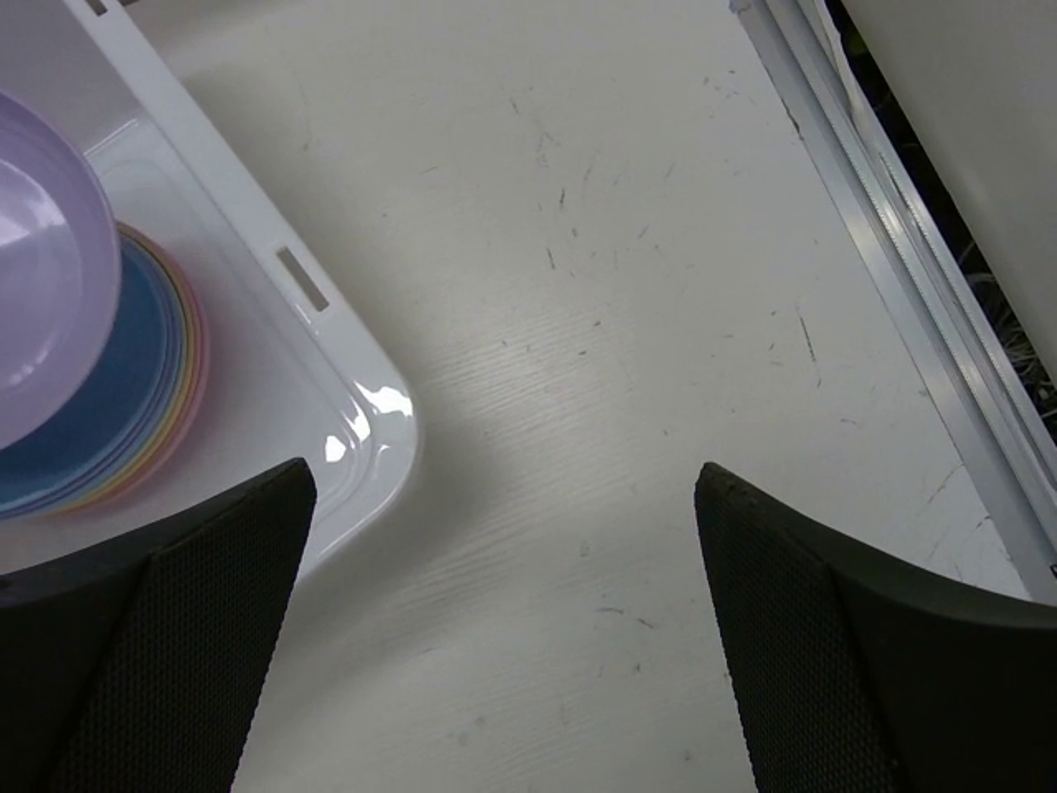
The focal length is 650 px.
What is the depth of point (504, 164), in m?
0.45
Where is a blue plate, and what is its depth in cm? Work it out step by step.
Location: (108, 405)
Edge pixels: (24, 508), (161, 291)
Apparent size = sqrt((161 - 24)^2 + (508 - 291)^2) = 257 px
Actual size ≈ 14.1 cm
Depth = focal length * actual size / apparent size = 650 * 14.1 / 257 = 35.7 cm
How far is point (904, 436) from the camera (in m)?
0.39
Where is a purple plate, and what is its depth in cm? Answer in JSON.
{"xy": [60, 255], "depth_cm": 32.3}
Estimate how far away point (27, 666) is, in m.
0.07
